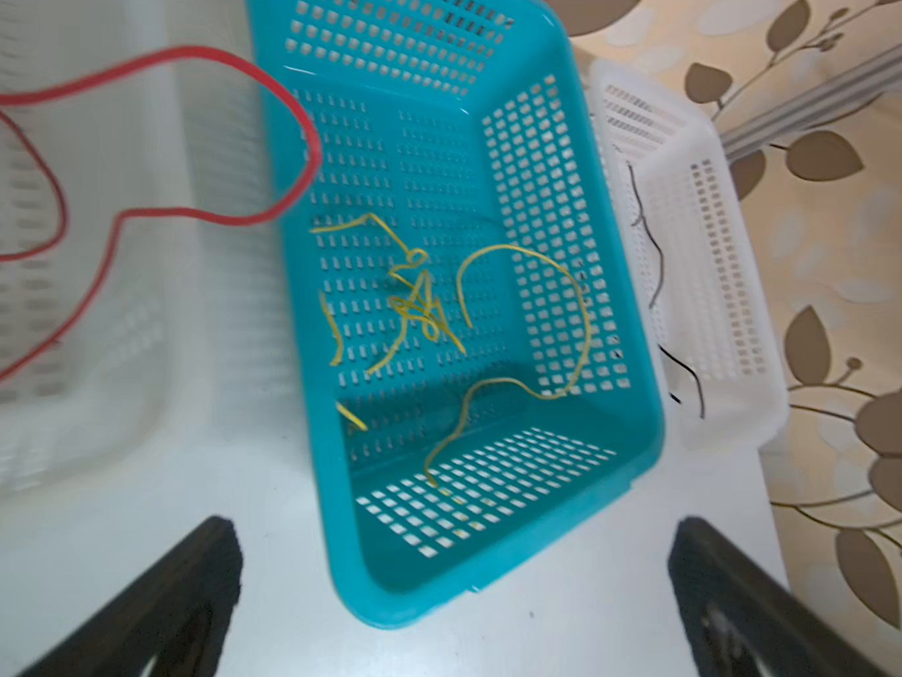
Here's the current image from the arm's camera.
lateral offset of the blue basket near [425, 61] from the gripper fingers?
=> left 2.1 centimeters
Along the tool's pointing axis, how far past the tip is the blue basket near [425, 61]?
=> 33.9 centimeters
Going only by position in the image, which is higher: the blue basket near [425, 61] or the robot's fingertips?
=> the blue basket near [425, 61]
